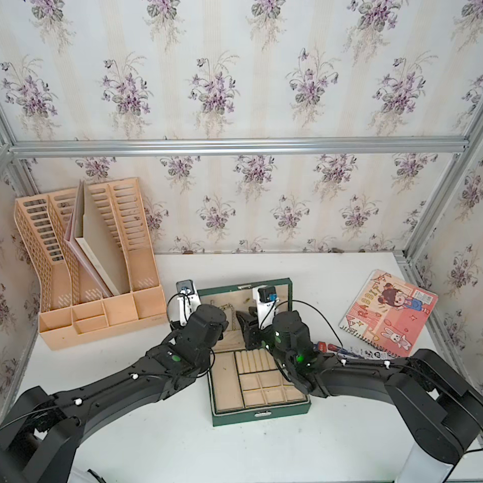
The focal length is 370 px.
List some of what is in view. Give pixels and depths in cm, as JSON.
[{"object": "beige folder in organizer", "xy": [93, 233], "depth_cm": 101.4}, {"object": "peach plastic file organizer", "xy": [86, 253], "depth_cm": 87.7}]
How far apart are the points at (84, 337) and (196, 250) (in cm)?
47.1
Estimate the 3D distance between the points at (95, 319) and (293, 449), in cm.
59.4
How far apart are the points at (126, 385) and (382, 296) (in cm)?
85.8
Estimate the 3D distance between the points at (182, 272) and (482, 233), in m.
0.866
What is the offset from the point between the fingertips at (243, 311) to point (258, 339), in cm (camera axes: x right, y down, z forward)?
2.9, 5.6, -8.8
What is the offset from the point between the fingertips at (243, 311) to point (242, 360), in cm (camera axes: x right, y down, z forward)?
0.0, 12.3, 1.7
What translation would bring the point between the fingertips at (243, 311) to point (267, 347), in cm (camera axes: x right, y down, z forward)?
4.7, 6.8, -11.6
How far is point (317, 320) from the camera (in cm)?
81.6
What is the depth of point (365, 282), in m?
1.152
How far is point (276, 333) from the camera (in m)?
0.710
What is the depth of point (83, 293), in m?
1.127
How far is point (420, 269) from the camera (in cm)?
124.3
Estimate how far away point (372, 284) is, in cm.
114.4
